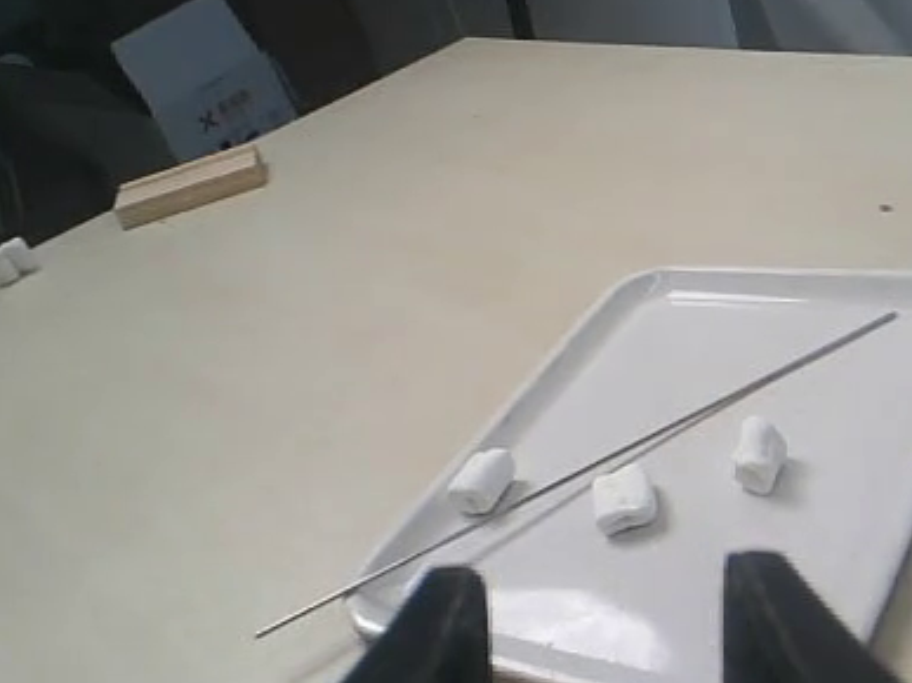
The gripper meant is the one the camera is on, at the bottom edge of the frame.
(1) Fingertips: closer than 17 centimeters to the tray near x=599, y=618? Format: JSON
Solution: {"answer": false}
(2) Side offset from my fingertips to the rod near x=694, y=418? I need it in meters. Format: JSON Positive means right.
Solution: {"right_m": 0.045}
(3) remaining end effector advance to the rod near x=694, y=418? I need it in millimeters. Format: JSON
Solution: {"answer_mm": 342}
